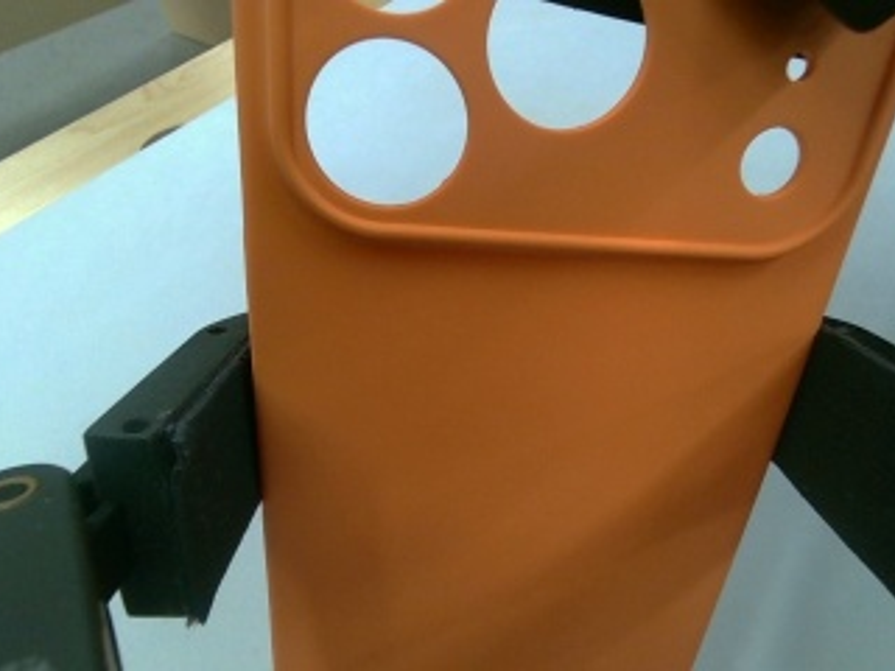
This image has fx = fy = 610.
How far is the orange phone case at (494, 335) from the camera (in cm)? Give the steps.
Actual size ≈ 7.1 cm
Edge pixels: (253, 335), (812, 335)
Size in the image = 812 − 253 = 559 px
Distance from the camera = focal length × actual size / size in the image = 610 × 7.1 / 559 = 7.7 cm
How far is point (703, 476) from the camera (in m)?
0.09
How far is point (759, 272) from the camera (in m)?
0.07
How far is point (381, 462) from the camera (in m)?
0.08
